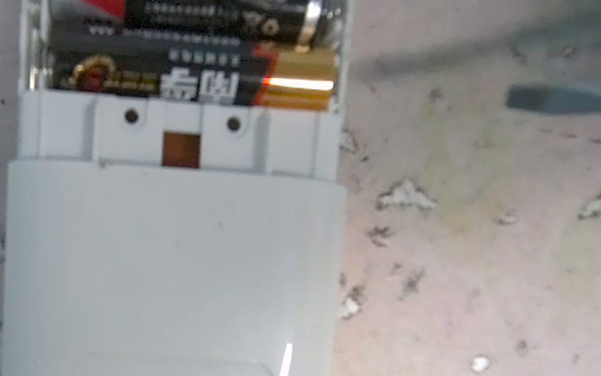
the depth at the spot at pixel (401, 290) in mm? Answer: 105 mm
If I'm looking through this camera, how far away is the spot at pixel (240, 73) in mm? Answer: 82 mm
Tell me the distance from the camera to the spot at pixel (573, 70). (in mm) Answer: 120 mm
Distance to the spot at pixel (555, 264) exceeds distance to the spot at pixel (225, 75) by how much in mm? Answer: 34 mm
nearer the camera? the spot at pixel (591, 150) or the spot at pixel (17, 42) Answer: the spot at pixel (17, 42)
